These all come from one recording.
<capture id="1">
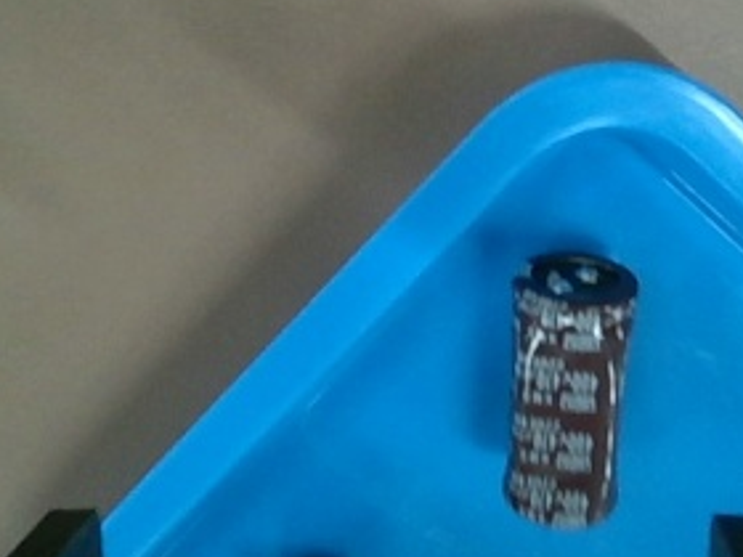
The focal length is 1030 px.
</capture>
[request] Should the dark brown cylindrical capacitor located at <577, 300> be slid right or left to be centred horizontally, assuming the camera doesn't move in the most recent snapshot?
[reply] Left.
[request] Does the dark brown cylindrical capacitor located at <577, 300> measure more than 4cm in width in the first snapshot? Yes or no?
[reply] No.
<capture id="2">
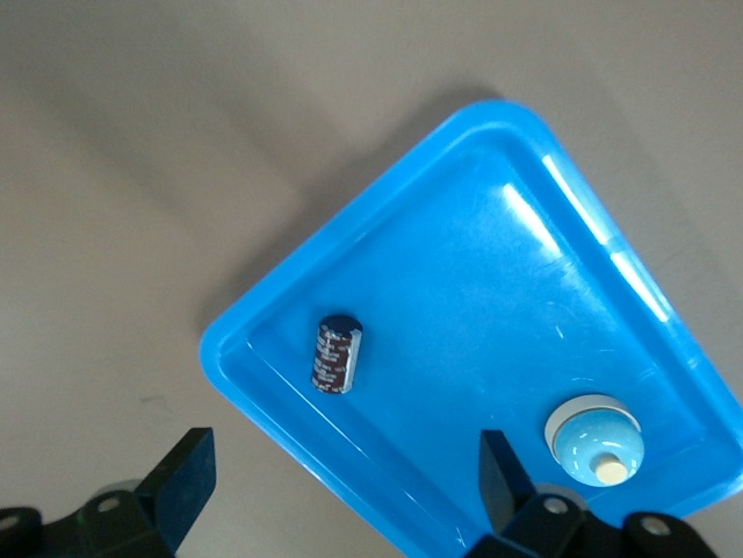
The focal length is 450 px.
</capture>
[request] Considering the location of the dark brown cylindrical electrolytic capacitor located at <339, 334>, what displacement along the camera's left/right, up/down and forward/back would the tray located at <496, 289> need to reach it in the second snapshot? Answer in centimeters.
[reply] Left by 10.3cm / down by 2.8cm / back by 1.2cm.
